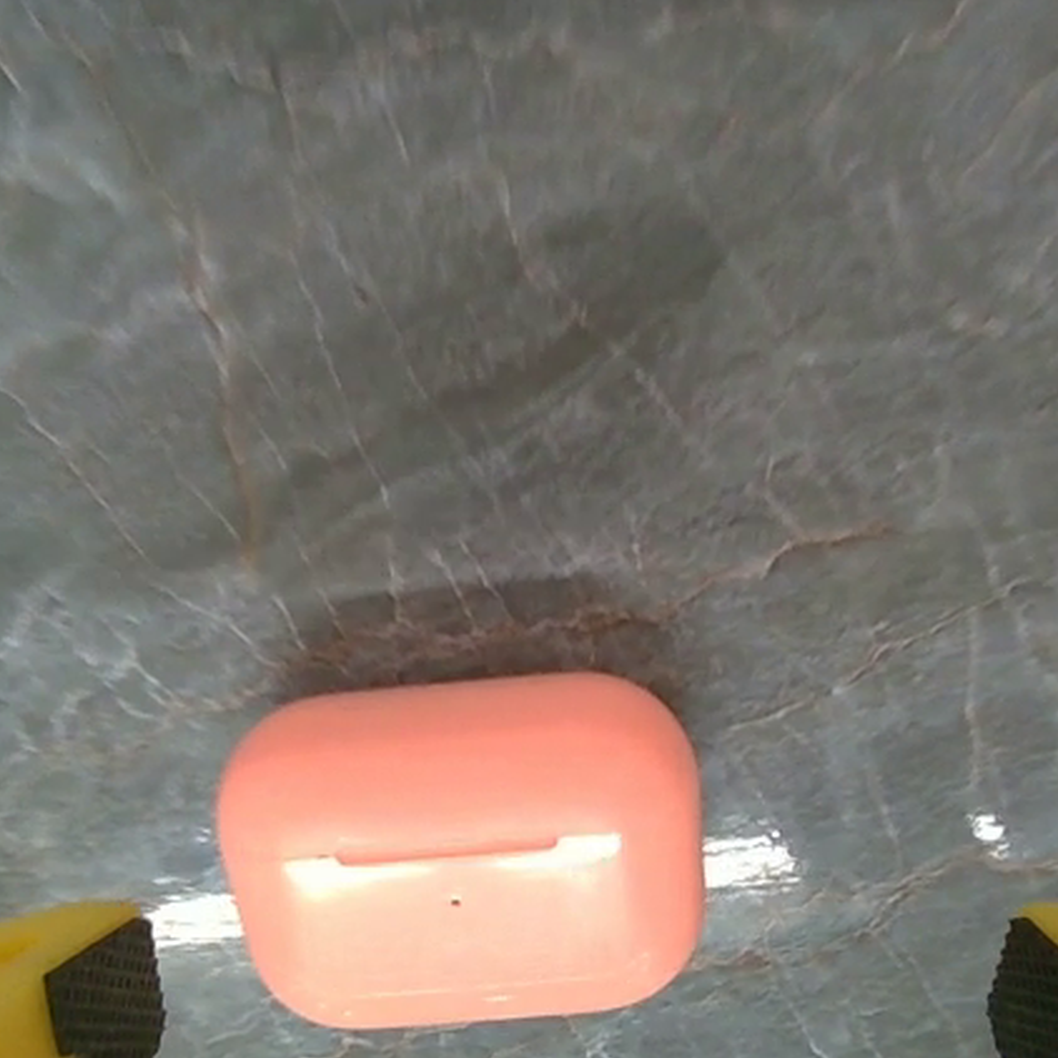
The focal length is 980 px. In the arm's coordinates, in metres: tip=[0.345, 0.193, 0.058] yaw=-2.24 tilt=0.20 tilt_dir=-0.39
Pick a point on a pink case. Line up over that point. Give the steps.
Pink case: pixel (465, 846)
Where the gripper would land: (585, 834)
Error right in the picture ≈ -0.014 m
Error up in the picture ≈ -0.001 m
Picture right, in the arm's axes = (cos(yaw), sin(yaw)) = (cos(-2.24), sin(-2.24)) = (-0.620, -0.784)
Picture up, in the arm's axes = (-sin(yaw), cos(yaw)) = (0.784, -0.620)
Move = error right × picture right + error up × picture up = -0.014 × (-0.620, -0.784) + (-0.001) × (0.784, -0.620) = (0.008, 0.012) m
New position = tip + move = (0.345, 0.193) + (0.008, 0.012) = (0.353, 0.205) m
Length of the move = √(0.008² + 0.012²) = 0.014 m
Lined up to begin with (within 0.02 m)? 0.014 < 0.02, so yes
